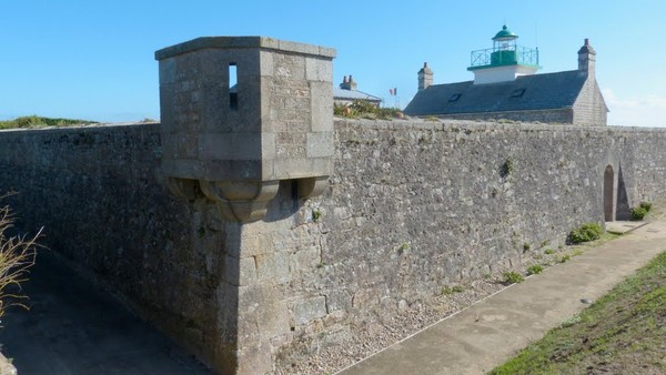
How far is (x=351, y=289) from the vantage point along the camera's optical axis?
23.1 feet

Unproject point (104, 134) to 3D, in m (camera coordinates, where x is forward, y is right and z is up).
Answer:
(8.40, -3.64, 0.84)

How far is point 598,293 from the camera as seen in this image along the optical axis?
8891mm

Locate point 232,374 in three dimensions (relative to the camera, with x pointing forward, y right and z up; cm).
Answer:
(594, -113, -211)

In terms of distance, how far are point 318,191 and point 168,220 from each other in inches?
88.7

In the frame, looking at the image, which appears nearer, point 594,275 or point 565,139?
point 594,275

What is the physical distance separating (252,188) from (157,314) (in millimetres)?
3099

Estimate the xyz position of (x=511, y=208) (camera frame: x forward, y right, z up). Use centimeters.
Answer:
(1026, 347, -40)

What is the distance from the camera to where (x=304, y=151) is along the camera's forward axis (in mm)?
5992

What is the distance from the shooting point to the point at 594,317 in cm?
728

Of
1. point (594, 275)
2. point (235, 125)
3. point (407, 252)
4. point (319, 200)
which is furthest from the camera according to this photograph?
point (594, 275)

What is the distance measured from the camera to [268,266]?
19.9 ft

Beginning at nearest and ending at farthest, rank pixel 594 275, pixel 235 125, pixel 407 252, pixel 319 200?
pixel 235 125 → pixel 319 200 → pixel 407 252 → pixel 594 275

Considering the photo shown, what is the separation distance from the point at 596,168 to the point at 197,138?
38.2 feet

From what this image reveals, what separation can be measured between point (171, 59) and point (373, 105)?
456cm

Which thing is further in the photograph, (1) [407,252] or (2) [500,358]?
(1) [407,252]

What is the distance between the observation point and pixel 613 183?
1551 centimetres

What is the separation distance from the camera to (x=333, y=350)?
6773 millimetres

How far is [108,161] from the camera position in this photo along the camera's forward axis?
8.38 meters

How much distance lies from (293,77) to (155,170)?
2.64 m

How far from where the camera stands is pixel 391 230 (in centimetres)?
762

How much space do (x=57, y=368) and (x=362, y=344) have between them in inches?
148

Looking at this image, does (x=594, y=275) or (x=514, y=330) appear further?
(x=594, y=275)
